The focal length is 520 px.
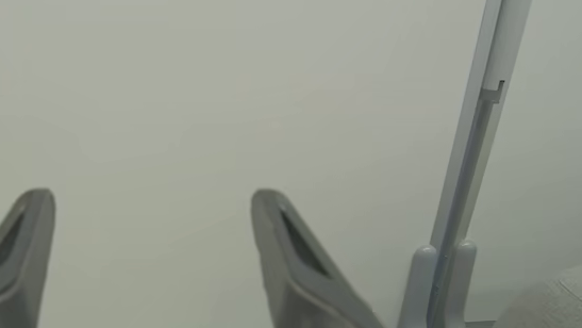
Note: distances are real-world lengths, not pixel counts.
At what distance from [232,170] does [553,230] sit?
0.607 m

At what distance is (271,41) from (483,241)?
1.694 ft

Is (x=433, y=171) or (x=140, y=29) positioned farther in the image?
(x=433, y=171)

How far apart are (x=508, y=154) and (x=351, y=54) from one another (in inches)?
13.14

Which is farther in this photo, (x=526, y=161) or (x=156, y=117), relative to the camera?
(x=526, y=161)

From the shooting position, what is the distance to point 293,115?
27.66 inches

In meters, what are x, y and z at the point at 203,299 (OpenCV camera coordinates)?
(-0.124, 0.194, 0.739)

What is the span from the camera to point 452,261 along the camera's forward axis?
91.9 cm

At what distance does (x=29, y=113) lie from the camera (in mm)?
549

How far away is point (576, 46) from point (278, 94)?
0.475m

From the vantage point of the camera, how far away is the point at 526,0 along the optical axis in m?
0.802

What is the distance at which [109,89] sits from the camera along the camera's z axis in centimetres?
58.2

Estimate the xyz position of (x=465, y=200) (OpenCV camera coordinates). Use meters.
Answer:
(0.260, 0.057, 0.888)

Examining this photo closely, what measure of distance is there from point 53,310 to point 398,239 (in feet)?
1.706

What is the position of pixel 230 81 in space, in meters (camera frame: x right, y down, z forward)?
(-0.076, -0.103, 0.647)

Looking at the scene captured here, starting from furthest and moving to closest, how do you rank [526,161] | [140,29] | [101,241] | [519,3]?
[526,161]
[519,3]
[101,241]
[140,29]

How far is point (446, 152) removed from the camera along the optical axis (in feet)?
2.742

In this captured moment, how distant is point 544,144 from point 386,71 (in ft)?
1.076

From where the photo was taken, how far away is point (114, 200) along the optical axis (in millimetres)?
629

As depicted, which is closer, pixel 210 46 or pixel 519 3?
pixel 210 46

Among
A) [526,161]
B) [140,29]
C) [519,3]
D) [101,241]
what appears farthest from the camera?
[526,161]

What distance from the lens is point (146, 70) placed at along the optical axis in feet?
1.955

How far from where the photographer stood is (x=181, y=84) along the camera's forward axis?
24.44 inches
